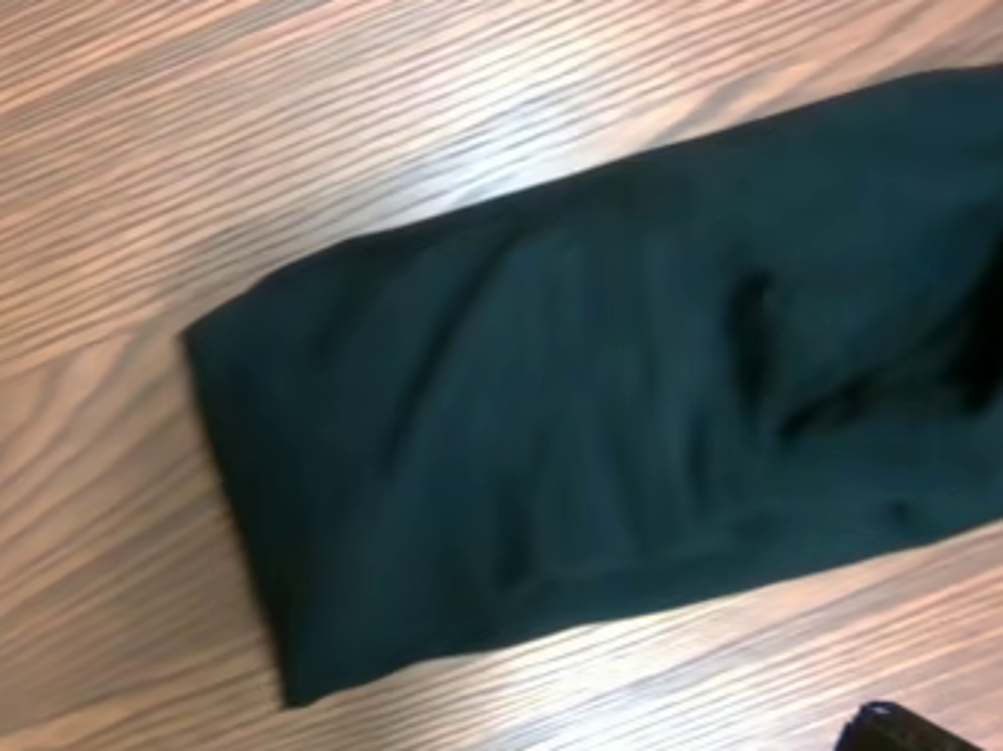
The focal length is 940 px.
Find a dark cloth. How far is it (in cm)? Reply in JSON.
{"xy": [917, 313], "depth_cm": 33.9}
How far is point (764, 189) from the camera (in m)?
0.338
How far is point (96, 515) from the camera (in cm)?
35.0
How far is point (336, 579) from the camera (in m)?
0.348
